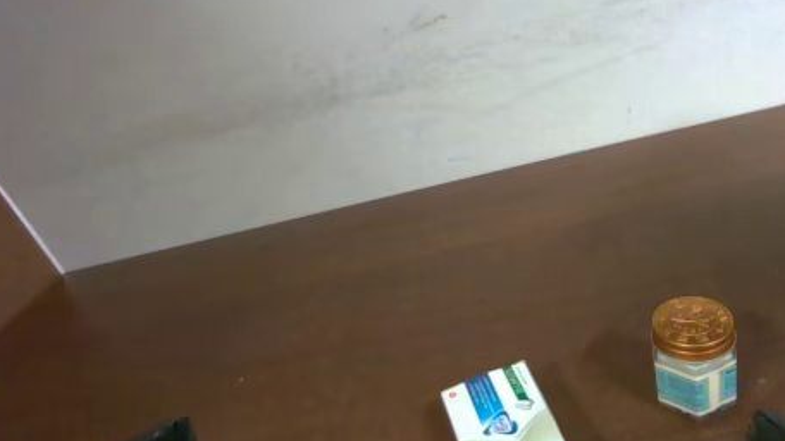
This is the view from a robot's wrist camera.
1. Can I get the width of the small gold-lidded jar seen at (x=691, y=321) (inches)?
1.5 in
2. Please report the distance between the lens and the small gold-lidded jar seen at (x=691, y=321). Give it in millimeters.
277 mm
